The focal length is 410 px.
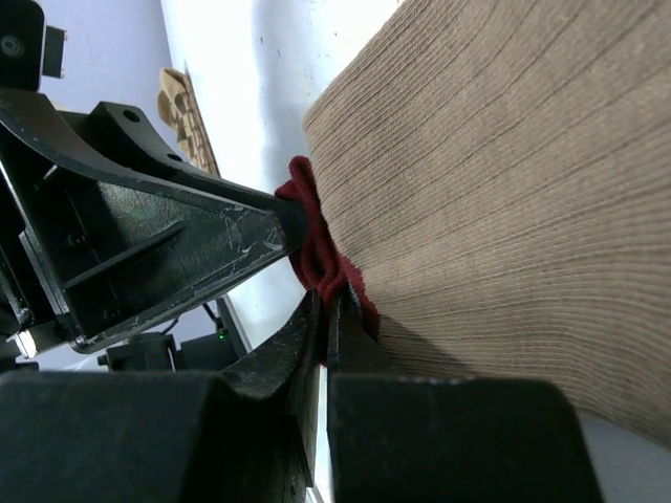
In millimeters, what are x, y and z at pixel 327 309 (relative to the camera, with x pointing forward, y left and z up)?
(126, 5, -18)

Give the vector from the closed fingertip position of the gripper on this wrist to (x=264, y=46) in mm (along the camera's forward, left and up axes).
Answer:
(41, 31, 112)

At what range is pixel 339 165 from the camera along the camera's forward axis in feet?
0.389

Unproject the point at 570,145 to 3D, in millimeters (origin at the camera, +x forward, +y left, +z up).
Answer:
(61, -34, 16)

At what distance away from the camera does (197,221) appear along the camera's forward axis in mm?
129

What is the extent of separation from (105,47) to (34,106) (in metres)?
0.566

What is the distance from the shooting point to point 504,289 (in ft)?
0.266

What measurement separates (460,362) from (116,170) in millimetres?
123

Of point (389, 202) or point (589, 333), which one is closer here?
point (589, 333)

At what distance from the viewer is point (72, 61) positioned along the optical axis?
1.944 feet

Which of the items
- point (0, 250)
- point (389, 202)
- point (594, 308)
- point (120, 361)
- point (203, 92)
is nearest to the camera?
point (594, 308)

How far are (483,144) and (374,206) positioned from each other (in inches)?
1.56

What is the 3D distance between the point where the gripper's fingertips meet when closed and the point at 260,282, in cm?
17.9

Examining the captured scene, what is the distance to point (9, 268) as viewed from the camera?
0.455ft

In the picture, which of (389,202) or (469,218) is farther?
(389,202)

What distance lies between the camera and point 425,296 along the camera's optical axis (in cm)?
10.4

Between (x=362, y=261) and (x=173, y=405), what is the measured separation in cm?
9.3

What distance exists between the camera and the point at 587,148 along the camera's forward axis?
59 mm

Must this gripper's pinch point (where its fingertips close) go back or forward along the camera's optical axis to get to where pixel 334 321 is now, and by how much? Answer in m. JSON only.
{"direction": "back", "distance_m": 0.038}

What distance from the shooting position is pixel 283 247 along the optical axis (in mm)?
125

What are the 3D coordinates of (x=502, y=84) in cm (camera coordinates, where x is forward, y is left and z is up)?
(7.0, -2.7, 2.8)

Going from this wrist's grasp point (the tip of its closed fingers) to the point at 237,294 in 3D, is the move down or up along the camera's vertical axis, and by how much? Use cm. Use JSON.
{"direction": "down", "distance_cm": 3.1}

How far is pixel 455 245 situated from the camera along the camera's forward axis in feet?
0.300

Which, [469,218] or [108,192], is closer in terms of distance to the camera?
[469,218]

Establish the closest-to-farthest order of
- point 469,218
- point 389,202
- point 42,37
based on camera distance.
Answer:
point 469,218, point 389,202, point 42,37

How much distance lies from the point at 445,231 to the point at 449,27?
41 mm

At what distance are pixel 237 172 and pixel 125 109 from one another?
0.376 ft
